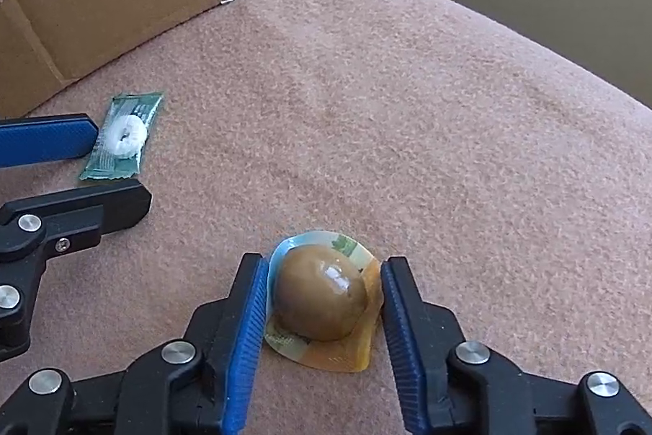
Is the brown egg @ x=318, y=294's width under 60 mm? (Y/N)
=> Y.
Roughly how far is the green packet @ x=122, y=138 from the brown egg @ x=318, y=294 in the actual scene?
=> 100 mm.
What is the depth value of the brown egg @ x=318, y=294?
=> 115 mm.
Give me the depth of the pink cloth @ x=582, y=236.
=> 130 mm.
